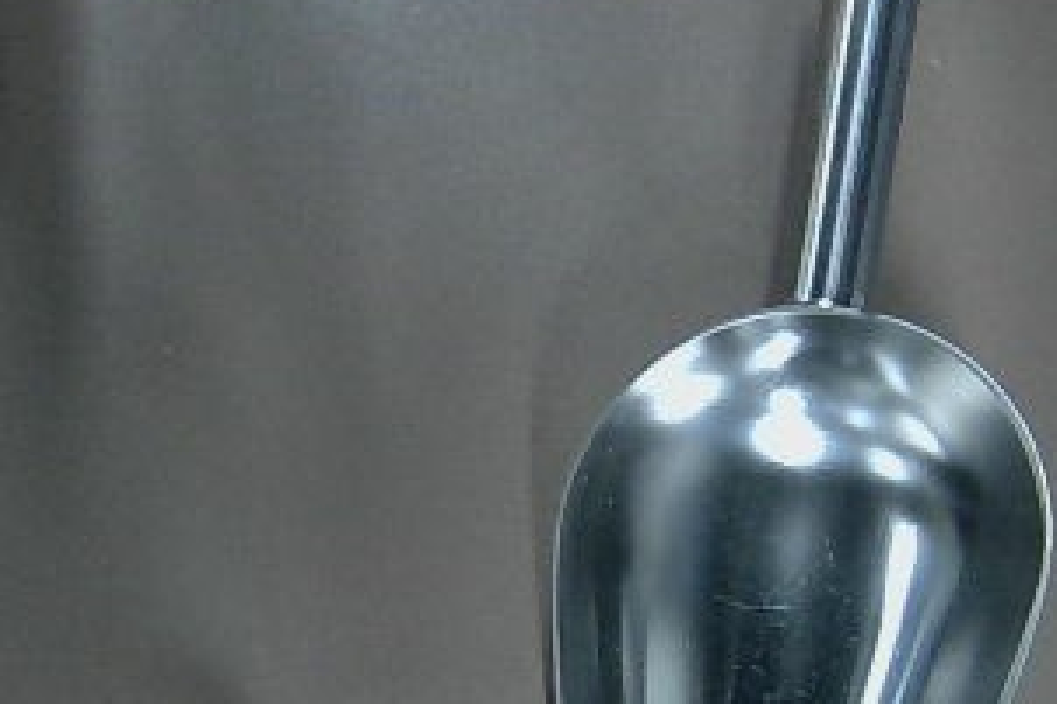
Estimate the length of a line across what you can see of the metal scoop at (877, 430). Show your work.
True span ≈ 7.9 cm
Edge pixels: (658, 362), (1045, 483)
Span in the image = √((1045 − 658)² + (483 − 362)²) = 405 px
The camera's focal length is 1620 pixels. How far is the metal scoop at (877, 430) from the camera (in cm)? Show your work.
Depth = focal length × true span ÷ span in the image = 1620 × 7.9 ÷ 405 = 31.6 cm
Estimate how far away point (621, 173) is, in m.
0.360
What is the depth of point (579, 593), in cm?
33.1
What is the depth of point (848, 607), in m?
0.325
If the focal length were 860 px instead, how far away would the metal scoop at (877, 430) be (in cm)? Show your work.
Depth = focal length × true span ÷ span in the image = 860 × 7.9 ÷ 405 = 16.8 cm
